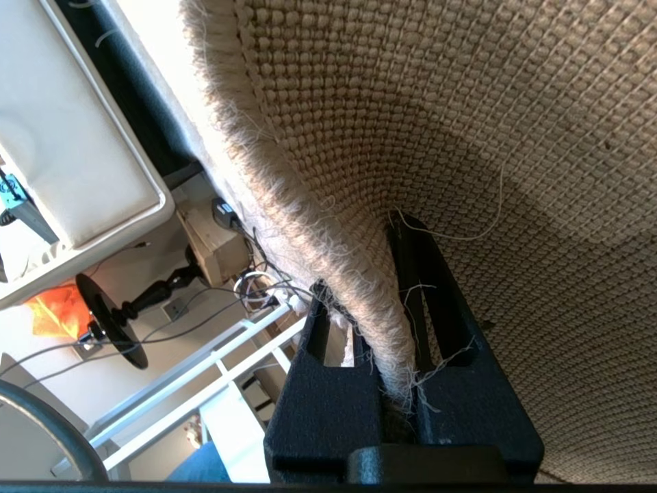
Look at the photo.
Prompt: Can you tell how far the spot at 14,342 is from the camera?
Response: 5.6 feet.

Prompt: Can you tell how far the spot at 146,264 is from the camera?
Response: 6.1 feet.

Prompt: Can you tell how far the spot at 58,322 is from the camera?
Response: 5.4 feet.

Prompt: Can you tell how far the spot at 126,211 is from the camera?
Response: 3.9 feet.

Prompt: Can you tell how far the spot at 107,94 is from the camera?
Response: 3.9 feet.

